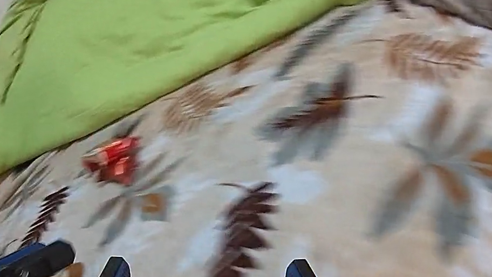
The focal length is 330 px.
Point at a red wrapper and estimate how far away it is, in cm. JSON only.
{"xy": [114, 158], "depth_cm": 47.0}
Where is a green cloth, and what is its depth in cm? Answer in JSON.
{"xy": [169, 11], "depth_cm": 64.0}
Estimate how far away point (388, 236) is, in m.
0.22
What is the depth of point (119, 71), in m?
0.65
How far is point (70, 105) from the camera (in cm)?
67.0
